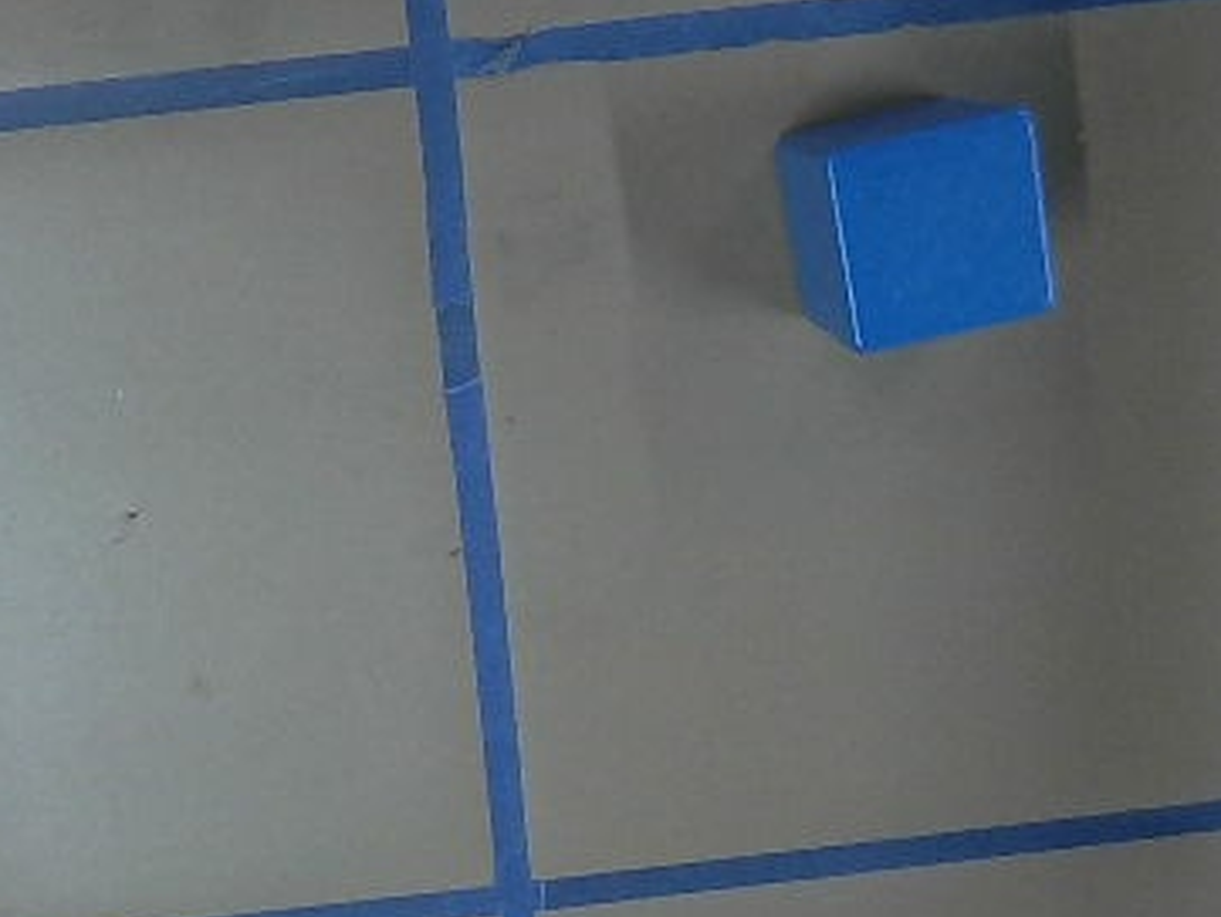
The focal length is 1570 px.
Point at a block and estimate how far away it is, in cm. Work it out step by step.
Location: (918, 231)
Endpoints: (791, 245), (1045, 203)
Size in the image = sqrt((1045 - 791)**2 + (245 - 203)**2) = 257 px
Actual size ~ 6.1 cm
Depth = focal length * actual size / size in the image = 1570 * 6.1 / 257 = 37.3 cm
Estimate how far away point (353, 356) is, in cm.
41.8
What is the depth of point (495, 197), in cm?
40.9
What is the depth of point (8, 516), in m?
0.425
